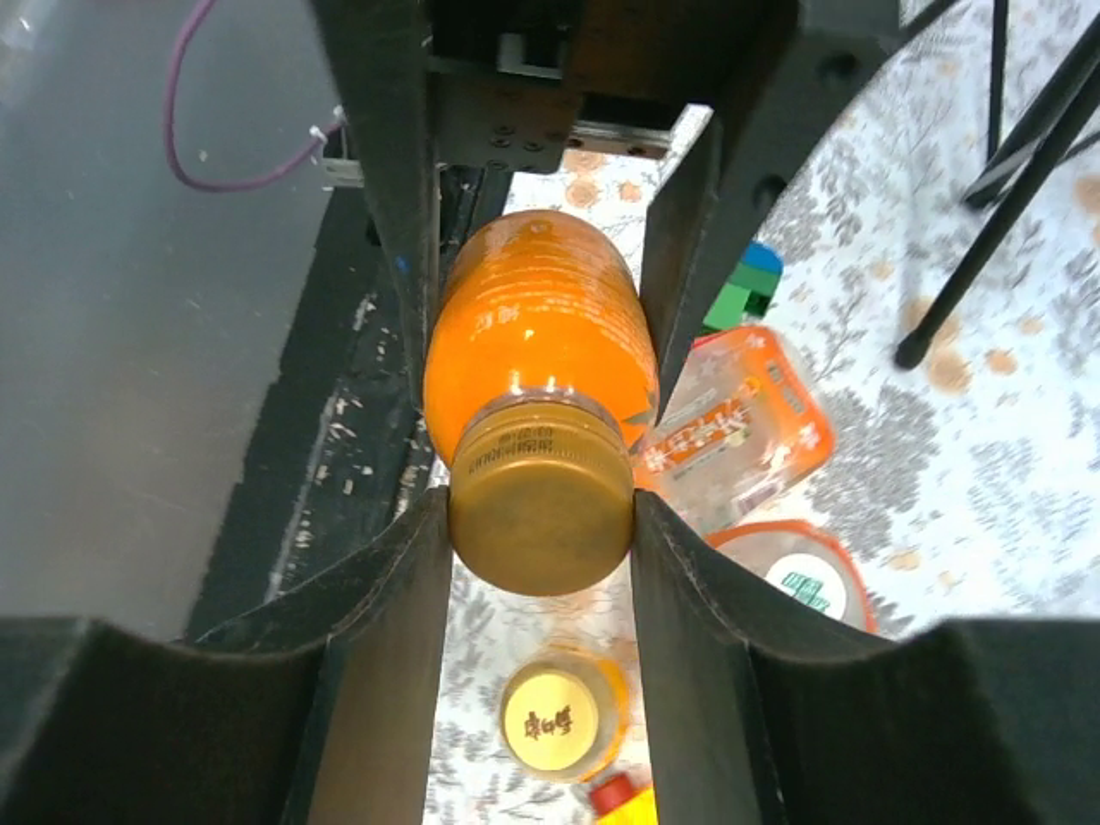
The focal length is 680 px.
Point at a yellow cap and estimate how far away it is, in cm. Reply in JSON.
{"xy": [540, 471], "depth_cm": 13.0}
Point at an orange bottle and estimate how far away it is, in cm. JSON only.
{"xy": [540, 377], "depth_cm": 15.1}
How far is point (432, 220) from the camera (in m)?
0.167
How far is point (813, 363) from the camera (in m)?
0.487
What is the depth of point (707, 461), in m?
0.414
